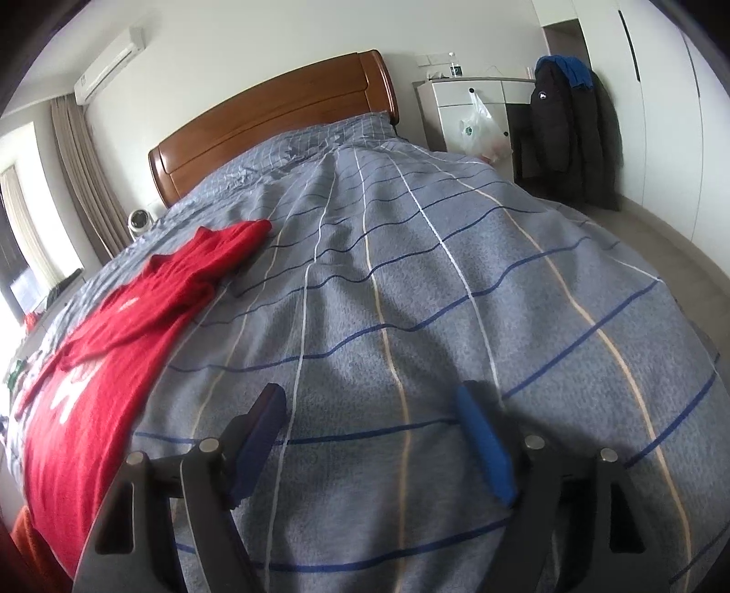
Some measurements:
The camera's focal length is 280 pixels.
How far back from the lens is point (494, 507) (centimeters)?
6.4cm
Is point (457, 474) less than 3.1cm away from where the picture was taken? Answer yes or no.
no
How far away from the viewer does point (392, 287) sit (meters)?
0.154m
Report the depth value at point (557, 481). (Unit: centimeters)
4.9cm
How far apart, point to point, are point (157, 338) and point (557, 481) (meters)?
0.251m
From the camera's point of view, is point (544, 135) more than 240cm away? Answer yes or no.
no
